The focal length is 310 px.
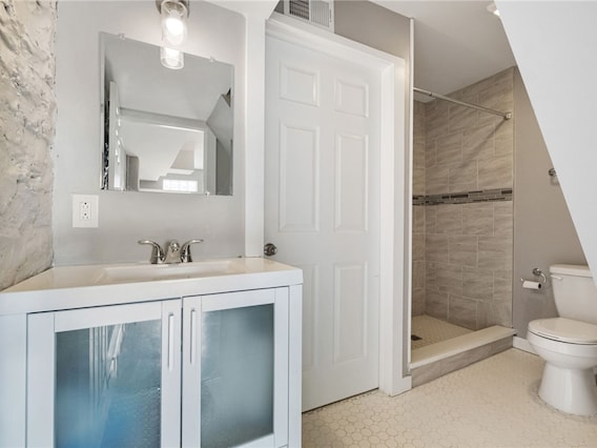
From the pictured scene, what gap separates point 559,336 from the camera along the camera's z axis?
1.71 m

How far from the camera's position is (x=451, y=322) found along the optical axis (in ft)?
10.3

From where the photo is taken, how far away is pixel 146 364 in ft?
3.10

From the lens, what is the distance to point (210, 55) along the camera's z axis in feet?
4.80

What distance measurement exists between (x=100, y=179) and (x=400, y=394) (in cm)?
203

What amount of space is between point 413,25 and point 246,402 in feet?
7.84

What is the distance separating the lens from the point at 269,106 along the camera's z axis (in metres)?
1.68

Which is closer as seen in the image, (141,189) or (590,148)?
(590,148)

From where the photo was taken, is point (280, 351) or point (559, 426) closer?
point (280, 351)

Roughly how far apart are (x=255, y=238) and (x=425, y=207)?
2559 millimetres

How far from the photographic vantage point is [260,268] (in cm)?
117

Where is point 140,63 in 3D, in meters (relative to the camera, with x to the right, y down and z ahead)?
(-0.67, -0.68, 1.35)

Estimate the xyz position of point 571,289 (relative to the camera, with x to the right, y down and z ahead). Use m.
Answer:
(1.89, 0.46, 2.07)

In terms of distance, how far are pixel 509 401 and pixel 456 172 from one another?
80.6 inches

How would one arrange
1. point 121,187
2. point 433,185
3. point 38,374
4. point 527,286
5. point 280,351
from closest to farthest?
point 38,374, point 280,351, point 121,187, point 527,286, point 433,185

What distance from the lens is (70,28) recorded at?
1242 millimetres

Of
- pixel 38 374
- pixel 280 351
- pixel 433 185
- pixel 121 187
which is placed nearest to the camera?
pixel 38 374

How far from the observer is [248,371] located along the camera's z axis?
110cm

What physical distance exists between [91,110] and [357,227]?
1455mm

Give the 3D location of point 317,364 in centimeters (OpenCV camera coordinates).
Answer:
(12, 82, 180)

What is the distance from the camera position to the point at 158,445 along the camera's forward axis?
953 millimetres

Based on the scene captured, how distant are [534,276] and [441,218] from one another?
101 centimetres

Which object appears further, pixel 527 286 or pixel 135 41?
pixel 527 286
